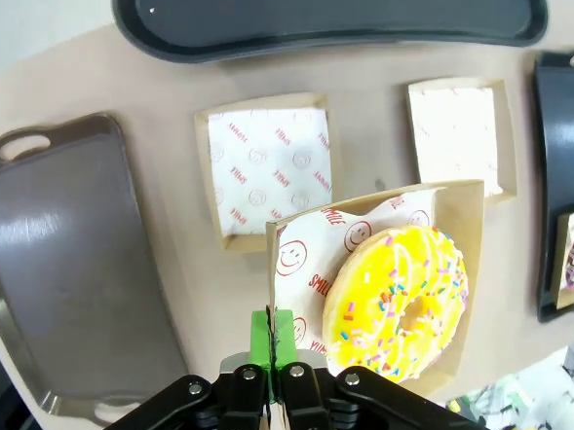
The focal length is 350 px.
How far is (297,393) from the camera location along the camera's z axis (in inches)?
3.69

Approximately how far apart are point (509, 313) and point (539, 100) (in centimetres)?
29.9

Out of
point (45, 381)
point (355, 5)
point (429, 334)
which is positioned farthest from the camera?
point (45, 381)

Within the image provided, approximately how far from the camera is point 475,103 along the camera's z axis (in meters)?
0.358

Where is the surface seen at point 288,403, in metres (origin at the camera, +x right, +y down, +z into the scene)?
(0.001, 0.053, 0.090)

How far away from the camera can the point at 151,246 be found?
372 millimetres

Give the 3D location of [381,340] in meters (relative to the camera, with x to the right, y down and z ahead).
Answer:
(0.050, 0.066, 0.172)

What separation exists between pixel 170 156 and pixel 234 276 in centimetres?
14.9

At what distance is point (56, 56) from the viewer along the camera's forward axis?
316 millimetres

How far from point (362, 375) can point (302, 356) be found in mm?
25

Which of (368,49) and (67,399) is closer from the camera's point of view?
(368,49)

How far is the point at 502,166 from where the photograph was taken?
376mm

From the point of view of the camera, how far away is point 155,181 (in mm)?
356

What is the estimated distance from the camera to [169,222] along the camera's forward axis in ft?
1.202

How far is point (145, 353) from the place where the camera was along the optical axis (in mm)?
396

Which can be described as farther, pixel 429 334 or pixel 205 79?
pixel 205 79

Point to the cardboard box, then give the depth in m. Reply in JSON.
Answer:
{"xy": [305, 244], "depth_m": 0.157}

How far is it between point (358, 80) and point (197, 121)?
0.172 metres
